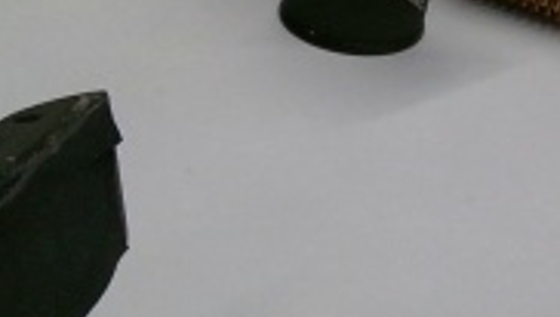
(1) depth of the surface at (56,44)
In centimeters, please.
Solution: 33.7 cm
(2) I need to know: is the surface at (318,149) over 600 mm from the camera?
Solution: Nope
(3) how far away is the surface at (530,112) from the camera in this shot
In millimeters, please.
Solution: 318 mm
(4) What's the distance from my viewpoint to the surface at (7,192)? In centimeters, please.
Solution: 7.1 cm
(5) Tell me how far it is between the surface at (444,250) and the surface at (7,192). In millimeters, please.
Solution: 193 mm
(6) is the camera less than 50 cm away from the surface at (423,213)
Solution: Yep
